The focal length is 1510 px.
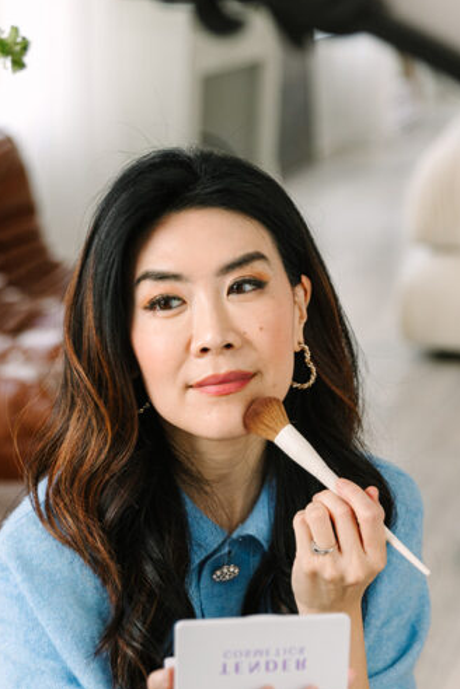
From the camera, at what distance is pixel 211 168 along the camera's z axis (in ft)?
4.03

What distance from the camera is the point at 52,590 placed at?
45.7 inches

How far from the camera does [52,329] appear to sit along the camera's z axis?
12.6 ft

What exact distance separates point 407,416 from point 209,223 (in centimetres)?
320

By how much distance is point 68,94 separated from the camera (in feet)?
17.3

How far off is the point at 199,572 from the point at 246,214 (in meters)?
0.30

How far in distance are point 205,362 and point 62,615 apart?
23 cm

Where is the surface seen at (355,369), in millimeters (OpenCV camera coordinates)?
(110, 22, 1331)

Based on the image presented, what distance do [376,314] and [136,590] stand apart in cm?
425

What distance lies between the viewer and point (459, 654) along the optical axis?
9.38 ft

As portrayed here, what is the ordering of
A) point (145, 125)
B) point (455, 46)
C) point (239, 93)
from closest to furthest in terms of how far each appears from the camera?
point (455, 46)
point (145, 125)
point (239, 93)

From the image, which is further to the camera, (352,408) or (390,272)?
(390,272)

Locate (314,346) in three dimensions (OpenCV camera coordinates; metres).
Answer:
(0.07, 0.00, 1.31)

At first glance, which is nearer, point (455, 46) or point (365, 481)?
point (365, 481)

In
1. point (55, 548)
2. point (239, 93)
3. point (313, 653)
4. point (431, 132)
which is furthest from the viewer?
point (431, 132)

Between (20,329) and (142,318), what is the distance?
2779mm

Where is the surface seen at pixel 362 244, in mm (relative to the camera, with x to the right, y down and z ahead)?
(557, -421, 6461)

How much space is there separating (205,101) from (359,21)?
5.07 metres

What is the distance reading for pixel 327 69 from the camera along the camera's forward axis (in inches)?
332

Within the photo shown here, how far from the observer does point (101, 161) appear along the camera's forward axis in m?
5.15

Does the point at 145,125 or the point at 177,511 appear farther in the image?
the point at 145,125

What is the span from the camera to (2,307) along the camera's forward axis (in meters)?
4.09

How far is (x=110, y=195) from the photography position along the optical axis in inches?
48.4
